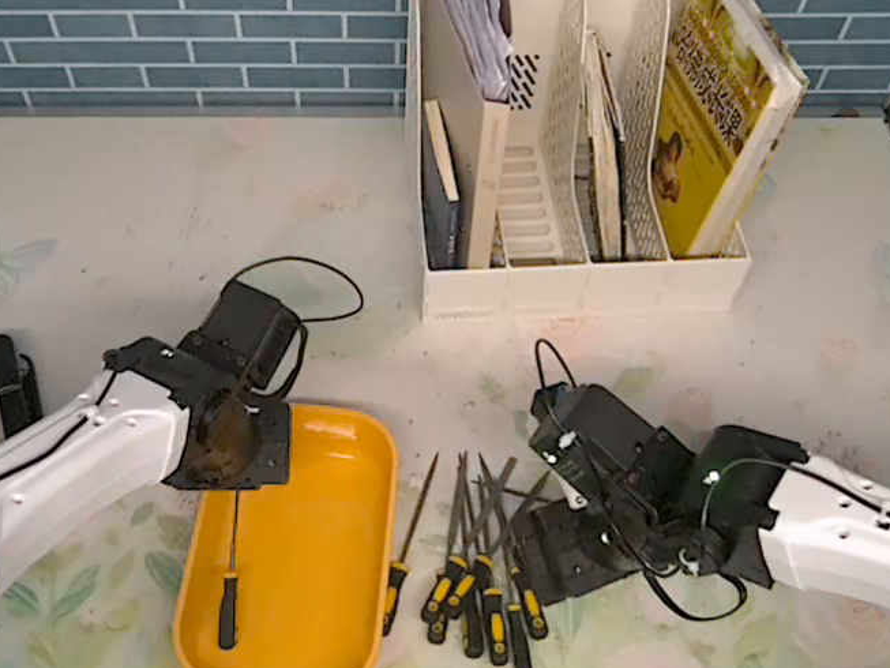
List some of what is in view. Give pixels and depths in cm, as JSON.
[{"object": "black book in rack", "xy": [446, 220], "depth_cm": 93.3}, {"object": "yellow book in rack", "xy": [732, 92], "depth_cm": 94.1}, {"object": "white file organizer rack", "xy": [573, 150], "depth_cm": 103.2}]
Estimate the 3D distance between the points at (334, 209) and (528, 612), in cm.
48.4
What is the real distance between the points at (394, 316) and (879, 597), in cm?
58.7
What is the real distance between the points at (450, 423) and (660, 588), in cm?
30.3
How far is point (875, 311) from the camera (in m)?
1.068
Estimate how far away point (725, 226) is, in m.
1.023
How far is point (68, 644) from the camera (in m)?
0.841
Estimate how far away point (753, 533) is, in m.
0.556
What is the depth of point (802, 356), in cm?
103.0
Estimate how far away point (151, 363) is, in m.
0.644
